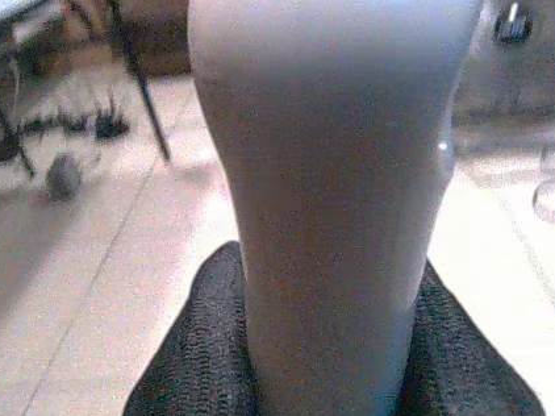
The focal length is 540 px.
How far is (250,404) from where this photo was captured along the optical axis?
6.1cm

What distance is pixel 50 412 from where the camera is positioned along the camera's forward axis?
95.7cm

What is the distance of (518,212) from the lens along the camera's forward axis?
47.44 inches

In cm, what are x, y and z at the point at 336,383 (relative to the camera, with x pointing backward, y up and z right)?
(-5.8, -1.9, 0.6)

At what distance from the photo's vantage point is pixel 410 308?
6.0 cm

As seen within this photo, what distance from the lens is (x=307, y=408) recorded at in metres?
0.060

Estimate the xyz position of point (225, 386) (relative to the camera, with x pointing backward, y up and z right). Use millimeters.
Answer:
(-60, -20, -6)

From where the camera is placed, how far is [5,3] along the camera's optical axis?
1.065 metres

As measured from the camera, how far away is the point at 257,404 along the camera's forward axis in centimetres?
6.3

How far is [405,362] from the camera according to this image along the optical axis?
0.065 metres

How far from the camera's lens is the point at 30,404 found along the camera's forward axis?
0.980 meters

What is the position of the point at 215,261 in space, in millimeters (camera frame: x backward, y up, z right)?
(-81, -8, -9)
